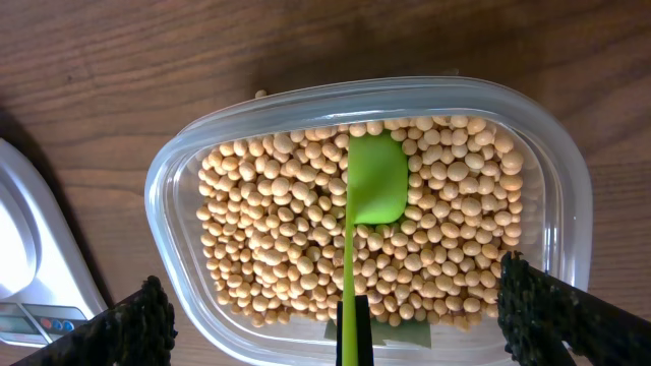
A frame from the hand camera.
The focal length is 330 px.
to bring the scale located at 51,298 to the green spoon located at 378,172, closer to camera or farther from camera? Closer.
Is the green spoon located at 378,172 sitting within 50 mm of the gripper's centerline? Yes.
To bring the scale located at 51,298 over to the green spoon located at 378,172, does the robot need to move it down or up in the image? Up.
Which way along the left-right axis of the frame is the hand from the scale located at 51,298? Right.
